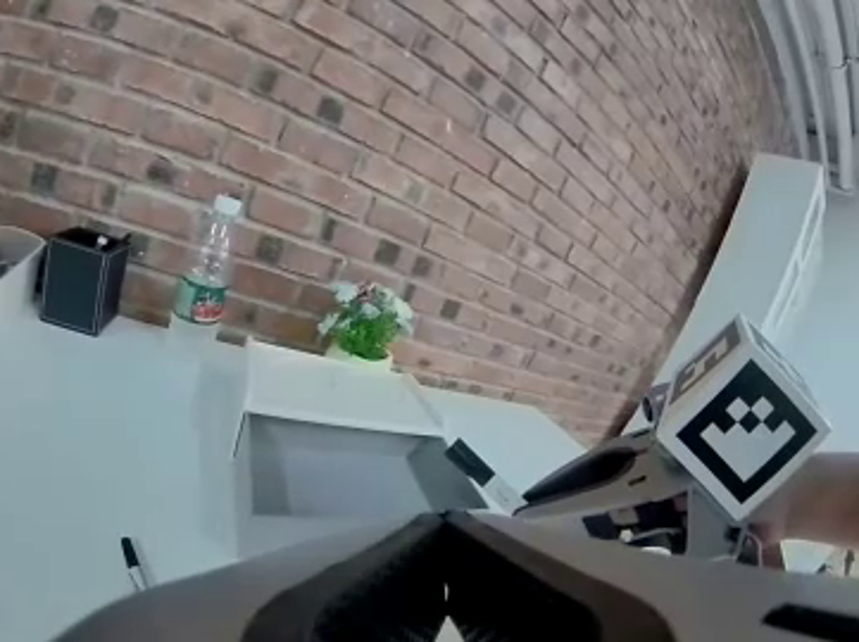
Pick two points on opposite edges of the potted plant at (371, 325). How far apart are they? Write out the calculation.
True span ~ 10.9 cm
Endpoints: (330, 313), (399, 334)
Span in the image = sqrt((399 - 330)**2 + (334 - 313)**2) = 72 px
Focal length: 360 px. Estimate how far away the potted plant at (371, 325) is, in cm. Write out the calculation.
Distance from the camera = focal length * true span / span in the image = 360 * 10.9 / 72 = 54.5 cm
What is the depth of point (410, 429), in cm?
41.5
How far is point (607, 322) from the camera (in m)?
1.028
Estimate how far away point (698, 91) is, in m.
0.839
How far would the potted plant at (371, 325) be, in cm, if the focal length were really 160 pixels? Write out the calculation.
Distance from the camera = focal length * true span / span in the image = 160 * 10.9 / 72 = 24.2 cm
